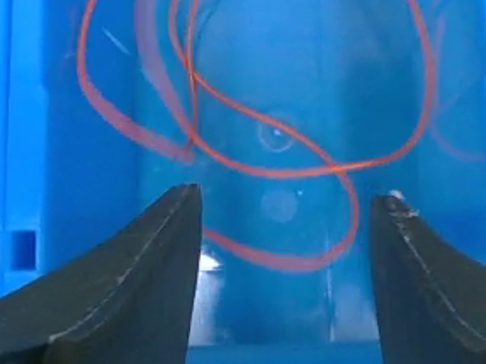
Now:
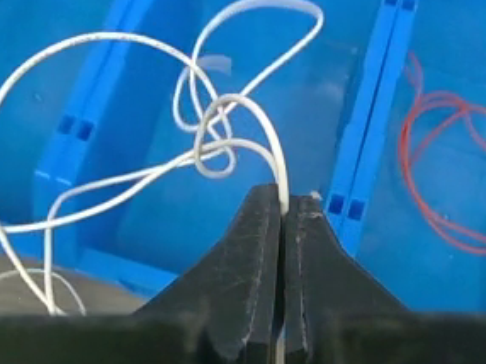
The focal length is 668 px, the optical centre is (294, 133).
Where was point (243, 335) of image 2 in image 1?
on the gripper
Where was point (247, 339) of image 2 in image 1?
on the gripper
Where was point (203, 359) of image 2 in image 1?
on the gripper
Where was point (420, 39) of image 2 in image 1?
out of view
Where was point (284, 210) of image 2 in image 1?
on the gripper
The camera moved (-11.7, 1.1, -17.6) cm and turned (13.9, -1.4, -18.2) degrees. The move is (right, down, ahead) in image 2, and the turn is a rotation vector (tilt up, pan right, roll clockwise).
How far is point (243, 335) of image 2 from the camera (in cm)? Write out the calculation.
In image 1: it moves with the camera, so can't triangulate
Depth by eye ~ 7.2 cm
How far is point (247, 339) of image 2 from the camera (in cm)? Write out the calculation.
In image 1: it moves with the camera, so can't triangulate
Depth by eye ~ 7.0 cm
